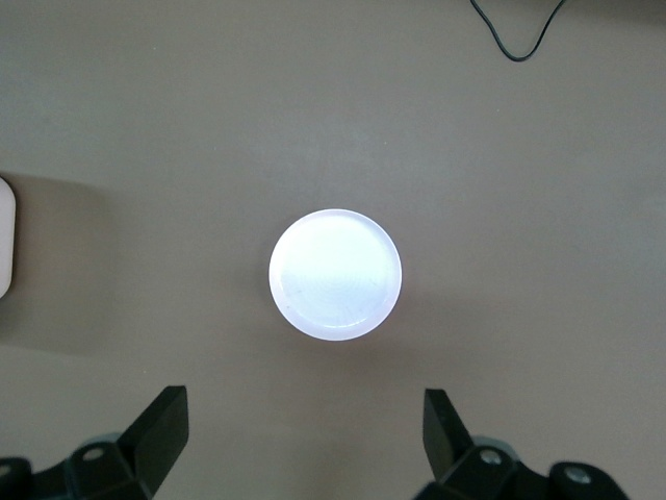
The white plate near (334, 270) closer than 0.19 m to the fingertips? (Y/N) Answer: N
